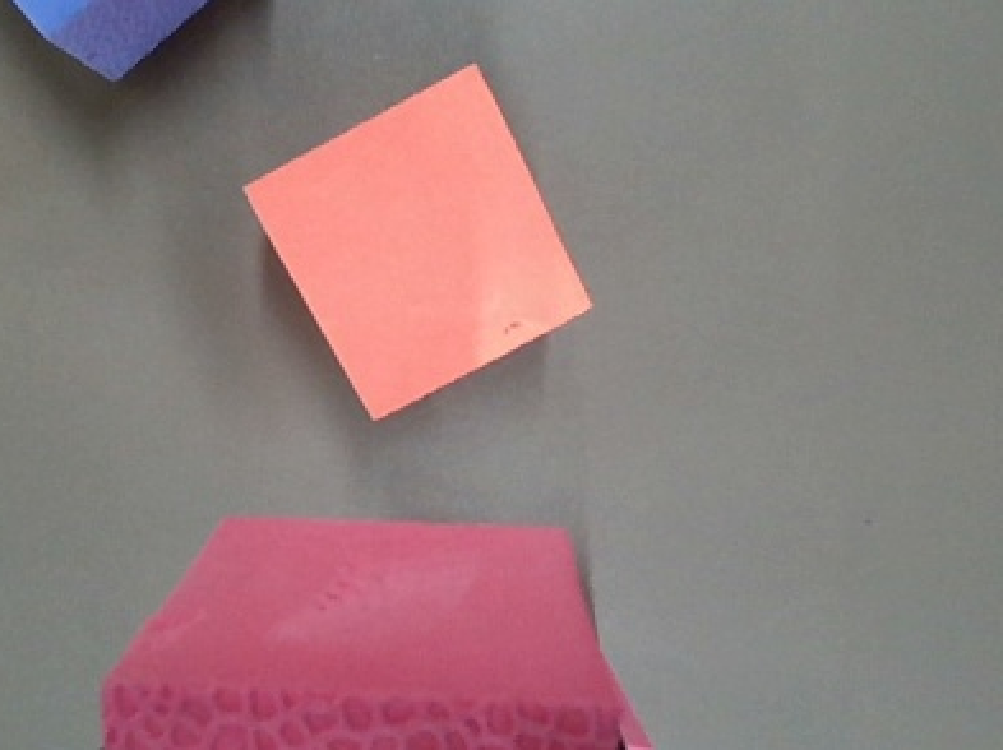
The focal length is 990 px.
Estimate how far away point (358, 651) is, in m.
0.121
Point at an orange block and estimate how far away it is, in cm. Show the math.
Pixel: (412, 230)
Endpoints: (358, 125), (486, 363)
Size in the image = sqrt((486 - 358)^2 + (363 - 125)^2) = 270 px
Physical size: about 6.2 cm
Distance = focal length * physical size / size in the image = 990 * 6.2 / 270 = 22.7 cm
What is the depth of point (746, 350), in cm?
29.8
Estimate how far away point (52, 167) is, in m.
0.276
